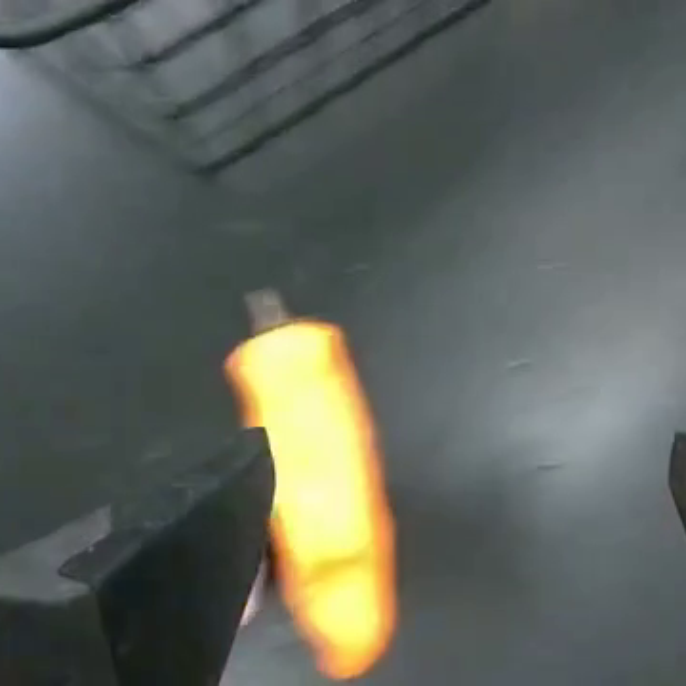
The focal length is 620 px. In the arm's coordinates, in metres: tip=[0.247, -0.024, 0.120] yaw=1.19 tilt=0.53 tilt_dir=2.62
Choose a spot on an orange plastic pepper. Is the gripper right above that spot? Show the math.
Orange plastic pepper: pixel (290, 370)
Going straight down, the gripper lands at: (421, 459)
Error right in the picture ≈ -0.047 m
Error up in the picture ≈ 0.030 m
Picture right, in the arm's axes = (cos(yaw), sin(yaw)) = (cos(1.19), sin(1.19)) = (0.372, 0.928)
Picture up, in the arm's axes = (-sin(yaw), cos(yaw)) = (-0.928, 0.372)
Move = error right * picture right + error up * picture up = -0.047 * (0.372, 0.928) + 0.030 * (-0.928, 0.372) = (-0.045, -0.032) m
Target = tip + move = (0.247, -0.024) + (-0.045, -0.032) = (0.202, -0.056) m
Length of the move = sqrt((-0.045)^2 + (-0.032)^2) = 0.055 m
Lined up (within 0.02 m)? 0.055 >= 0.02, so no
